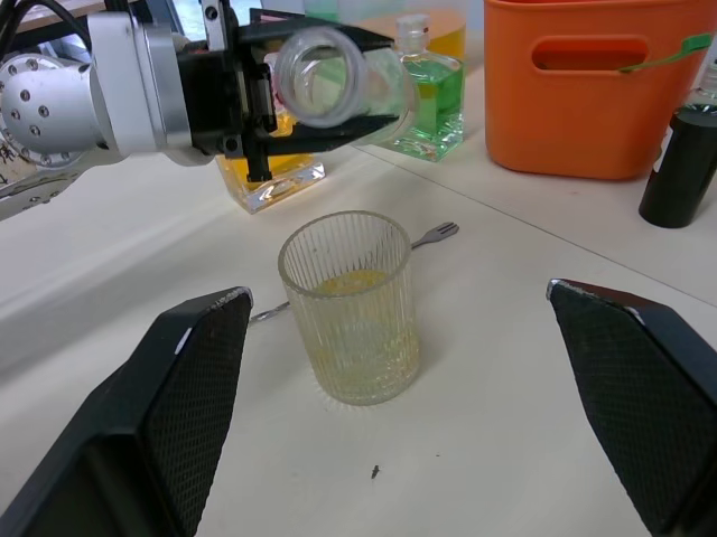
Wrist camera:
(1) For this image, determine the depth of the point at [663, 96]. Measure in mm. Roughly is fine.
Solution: 327 mm
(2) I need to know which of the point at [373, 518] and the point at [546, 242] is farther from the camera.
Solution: The point at [546, 242]
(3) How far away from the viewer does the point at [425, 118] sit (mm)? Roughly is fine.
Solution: 439 mm
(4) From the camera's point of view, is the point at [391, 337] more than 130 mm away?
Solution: Yes
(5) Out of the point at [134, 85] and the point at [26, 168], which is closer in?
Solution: The point at [134, 85]
